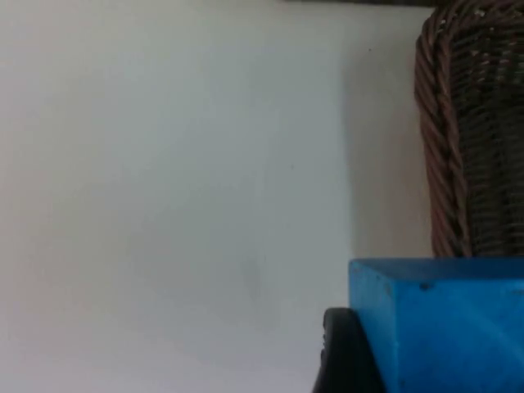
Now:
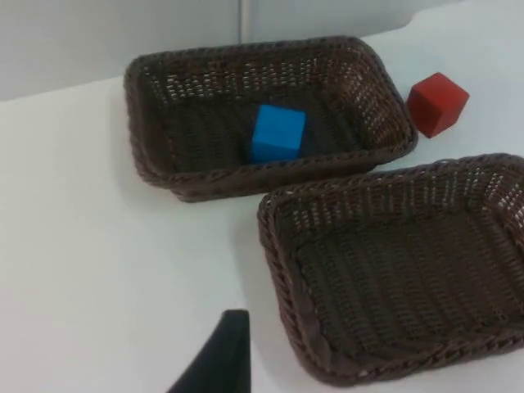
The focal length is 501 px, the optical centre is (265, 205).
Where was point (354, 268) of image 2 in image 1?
out of view
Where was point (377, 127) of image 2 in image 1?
out of view
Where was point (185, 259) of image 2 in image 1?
[263, 102]
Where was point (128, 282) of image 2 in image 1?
[170, 123]
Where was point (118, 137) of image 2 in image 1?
out of view
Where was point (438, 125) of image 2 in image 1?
out of view
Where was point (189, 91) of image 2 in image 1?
out of view
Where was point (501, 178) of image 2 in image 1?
out of view
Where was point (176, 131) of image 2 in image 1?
out of view
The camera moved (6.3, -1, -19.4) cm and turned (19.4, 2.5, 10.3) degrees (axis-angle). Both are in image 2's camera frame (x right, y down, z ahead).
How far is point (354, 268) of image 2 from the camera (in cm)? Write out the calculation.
In image 1: out of view, so can't triangulate
Estimated depth ≈ 48.9 cm
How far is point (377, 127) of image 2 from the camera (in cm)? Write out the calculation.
In image 1: out of view, so can't triangulate
Estimated depth ≈ 57.0 cm
